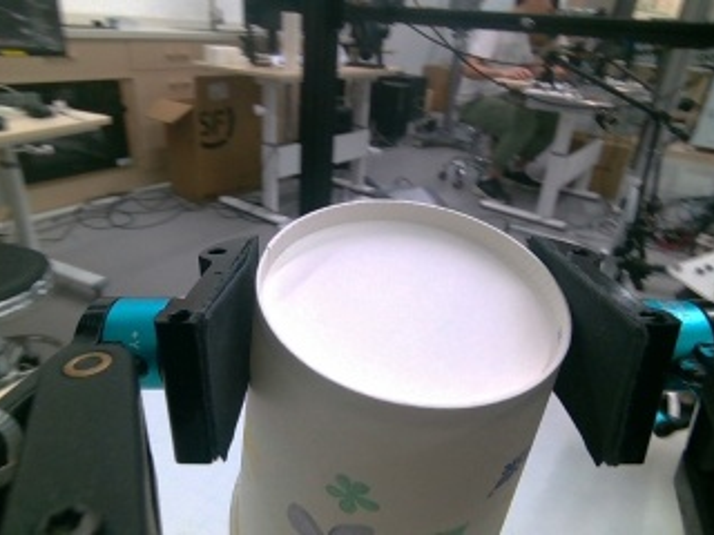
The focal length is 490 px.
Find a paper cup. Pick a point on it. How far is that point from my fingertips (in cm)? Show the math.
Where the fingertips would meet: at (391, 299), depth ≈ 11.4 cm
Paper cup: at (413, 317), depth ≈ 9.0 cm
Ahead = object depth - fingertip depth = 9.0 - 11.4 = -2.4 cm
Right of the fingertips ≈ 0.2 cm
Down from the fingertips ≈ 0.2 cm
Straight-line distance = √(ahead² + right² + down²) = √((-2.4)² + 0.2² + 0.2²) = 2.4 cm
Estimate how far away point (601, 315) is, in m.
0.08
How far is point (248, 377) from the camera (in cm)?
9.3
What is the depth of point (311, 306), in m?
0.09
